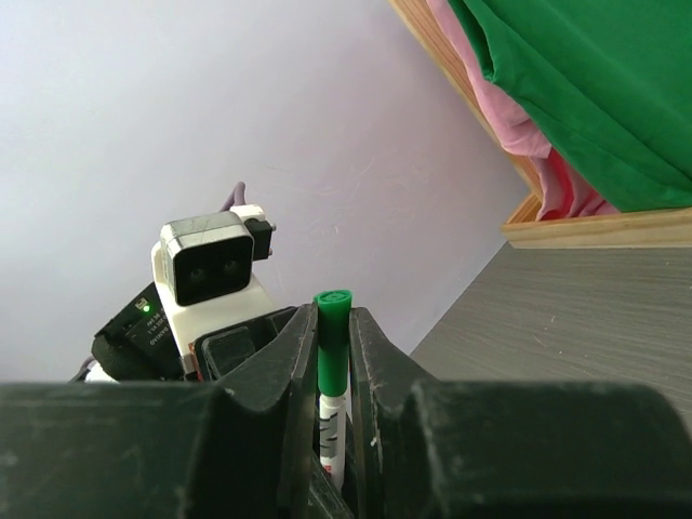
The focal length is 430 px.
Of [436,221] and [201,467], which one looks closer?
[201,467]

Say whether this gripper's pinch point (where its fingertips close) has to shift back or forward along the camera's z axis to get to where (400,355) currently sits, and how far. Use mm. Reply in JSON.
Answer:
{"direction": "back", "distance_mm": 52}

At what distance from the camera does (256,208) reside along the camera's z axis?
252mm

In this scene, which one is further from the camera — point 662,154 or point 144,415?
point 662,154

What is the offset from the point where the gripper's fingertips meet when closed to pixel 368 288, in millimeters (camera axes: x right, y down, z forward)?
(56, 28, 679)

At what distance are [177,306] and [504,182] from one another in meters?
0.824

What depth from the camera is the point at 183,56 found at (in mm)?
719

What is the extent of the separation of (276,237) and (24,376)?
46.8cm

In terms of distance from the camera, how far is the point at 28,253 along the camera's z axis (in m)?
0.671

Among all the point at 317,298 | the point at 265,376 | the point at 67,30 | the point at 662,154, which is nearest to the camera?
the point at 265,376

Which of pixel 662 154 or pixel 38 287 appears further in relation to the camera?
pixel 38 287

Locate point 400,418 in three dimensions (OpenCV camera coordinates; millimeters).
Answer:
(6, 16, 44)

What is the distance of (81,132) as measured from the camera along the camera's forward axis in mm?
682

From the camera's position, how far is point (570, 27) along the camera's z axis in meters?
0.420

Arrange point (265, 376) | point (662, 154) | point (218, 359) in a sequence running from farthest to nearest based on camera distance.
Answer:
point (662, 154), point (218, 359), point (265, 376)

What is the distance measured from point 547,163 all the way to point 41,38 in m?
0.789

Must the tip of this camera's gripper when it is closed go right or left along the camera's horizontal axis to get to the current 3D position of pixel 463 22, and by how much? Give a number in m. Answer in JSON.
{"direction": "right", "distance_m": 0.127}

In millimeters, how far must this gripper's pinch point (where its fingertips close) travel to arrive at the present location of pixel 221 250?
89

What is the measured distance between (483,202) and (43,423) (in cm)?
92.6

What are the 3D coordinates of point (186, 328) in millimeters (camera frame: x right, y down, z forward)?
(-81, 34, 223)

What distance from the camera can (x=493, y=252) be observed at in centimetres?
87.1

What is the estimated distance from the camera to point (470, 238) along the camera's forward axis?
0.883 meters

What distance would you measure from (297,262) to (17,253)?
17.75 inches

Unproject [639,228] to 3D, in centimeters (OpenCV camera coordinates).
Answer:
(38.9, -4.6, 54.6)

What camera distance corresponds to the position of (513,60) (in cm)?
42.2

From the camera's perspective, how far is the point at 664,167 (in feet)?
1.529

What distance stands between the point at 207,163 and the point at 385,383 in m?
0.729
